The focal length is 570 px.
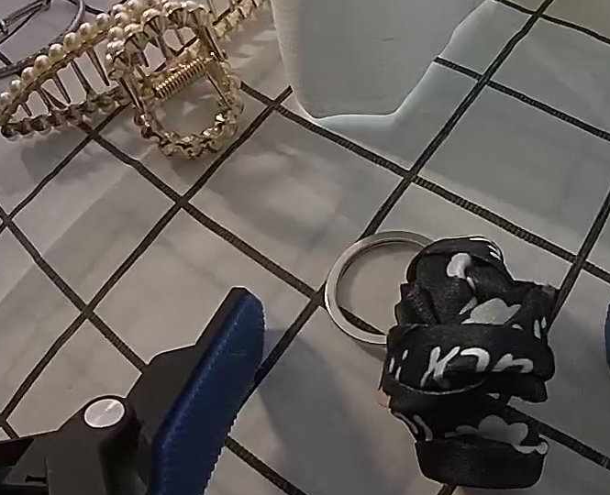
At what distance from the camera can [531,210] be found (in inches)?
5.07

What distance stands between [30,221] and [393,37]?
0.117 meters

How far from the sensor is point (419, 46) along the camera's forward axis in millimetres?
138

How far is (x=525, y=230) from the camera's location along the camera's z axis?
0.416 ft

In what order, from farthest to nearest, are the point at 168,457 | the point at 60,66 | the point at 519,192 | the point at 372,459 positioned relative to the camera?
the point at 60,66 → the point at 519,192 → the point at 372,459 → the point at 168,457

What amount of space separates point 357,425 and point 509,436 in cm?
3.4

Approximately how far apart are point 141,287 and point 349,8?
84 mm

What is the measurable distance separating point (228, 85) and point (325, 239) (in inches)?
2.04

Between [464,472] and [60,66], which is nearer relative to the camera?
[464,472]

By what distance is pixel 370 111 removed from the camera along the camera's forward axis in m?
0.148

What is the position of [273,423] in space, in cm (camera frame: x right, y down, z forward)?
(-0.8, 3.8, 11.8)

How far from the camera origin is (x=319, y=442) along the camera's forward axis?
114 millimetres

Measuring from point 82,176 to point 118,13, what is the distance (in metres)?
0.049

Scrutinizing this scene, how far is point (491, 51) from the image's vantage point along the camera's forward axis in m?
0.156

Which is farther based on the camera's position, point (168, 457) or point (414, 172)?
point (414, 172)

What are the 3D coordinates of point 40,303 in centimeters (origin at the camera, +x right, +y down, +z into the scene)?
(-7.3, 1.7, 14.2)

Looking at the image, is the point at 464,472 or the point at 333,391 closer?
the point at 464,472

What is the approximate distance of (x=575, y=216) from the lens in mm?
126

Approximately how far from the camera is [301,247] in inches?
5.39

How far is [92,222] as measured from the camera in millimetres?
152

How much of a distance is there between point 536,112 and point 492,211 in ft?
0.116

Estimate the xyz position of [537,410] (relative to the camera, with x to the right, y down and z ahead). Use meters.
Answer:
(0.047, 0.035, 0.108)

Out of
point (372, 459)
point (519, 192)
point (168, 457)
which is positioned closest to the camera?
point (168, 457)
